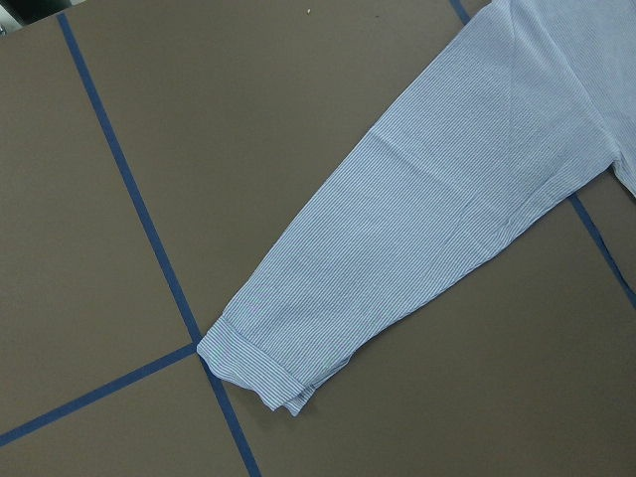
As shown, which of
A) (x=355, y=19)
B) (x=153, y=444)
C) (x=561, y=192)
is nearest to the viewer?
(x=153, y=444)

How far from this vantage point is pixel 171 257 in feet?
1.512

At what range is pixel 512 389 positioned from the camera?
0.438 meters

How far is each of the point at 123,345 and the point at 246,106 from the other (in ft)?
0.889

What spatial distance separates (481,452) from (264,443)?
7.92 inches

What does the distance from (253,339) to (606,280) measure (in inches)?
13.84

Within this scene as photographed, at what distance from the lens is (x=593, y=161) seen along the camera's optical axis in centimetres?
47.5

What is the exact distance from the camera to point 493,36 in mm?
498

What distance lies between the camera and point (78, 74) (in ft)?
1.631

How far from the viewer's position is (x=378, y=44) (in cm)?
50.2

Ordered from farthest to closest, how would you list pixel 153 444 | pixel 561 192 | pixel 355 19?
1. pixel 355 19
2. pixel 561 192
3. pixel 153 444

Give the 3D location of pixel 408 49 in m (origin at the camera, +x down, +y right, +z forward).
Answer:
(-0.208, 0.098, 0.501)

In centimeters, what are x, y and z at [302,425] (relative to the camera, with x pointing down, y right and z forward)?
(17.3, -1.5, 43.3)

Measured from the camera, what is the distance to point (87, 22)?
0.508 meters

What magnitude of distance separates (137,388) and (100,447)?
0.062 m

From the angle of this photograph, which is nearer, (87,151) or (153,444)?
(153,444)

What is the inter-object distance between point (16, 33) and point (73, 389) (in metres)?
0.390

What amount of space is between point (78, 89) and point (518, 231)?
0.483 meters

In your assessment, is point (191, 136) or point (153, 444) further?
point (191, 136)

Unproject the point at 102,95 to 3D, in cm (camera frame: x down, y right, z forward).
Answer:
(-15.5, -23.0, 49.2)

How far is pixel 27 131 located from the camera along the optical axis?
48.5 cm

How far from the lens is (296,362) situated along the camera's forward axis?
1.417ft

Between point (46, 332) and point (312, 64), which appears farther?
point (312, 64)
